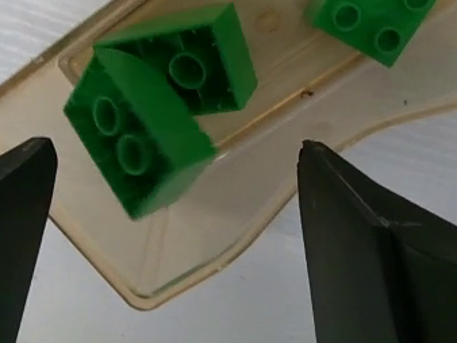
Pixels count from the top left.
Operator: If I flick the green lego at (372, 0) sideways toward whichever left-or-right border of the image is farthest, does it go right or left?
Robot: Left
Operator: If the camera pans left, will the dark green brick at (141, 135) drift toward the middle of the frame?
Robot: Yes
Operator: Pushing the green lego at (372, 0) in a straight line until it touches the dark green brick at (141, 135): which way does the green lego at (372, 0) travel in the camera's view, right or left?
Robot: Left
